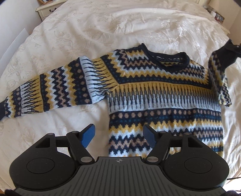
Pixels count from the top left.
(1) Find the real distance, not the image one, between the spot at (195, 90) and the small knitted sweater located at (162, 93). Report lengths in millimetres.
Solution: 132mm
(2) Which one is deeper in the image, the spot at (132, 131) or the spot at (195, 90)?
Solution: the spot at (195, 90)
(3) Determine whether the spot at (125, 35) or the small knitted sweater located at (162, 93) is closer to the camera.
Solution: the small knitted sweater located at (162, 93)
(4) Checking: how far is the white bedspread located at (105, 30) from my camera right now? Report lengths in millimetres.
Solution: 399mm
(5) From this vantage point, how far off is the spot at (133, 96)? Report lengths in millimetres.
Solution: 289mm
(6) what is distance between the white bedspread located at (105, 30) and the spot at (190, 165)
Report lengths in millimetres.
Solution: 493mm
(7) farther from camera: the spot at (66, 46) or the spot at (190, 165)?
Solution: the spot at (66, 46)
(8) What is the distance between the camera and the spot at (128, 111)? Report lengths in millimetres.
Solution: 270mm
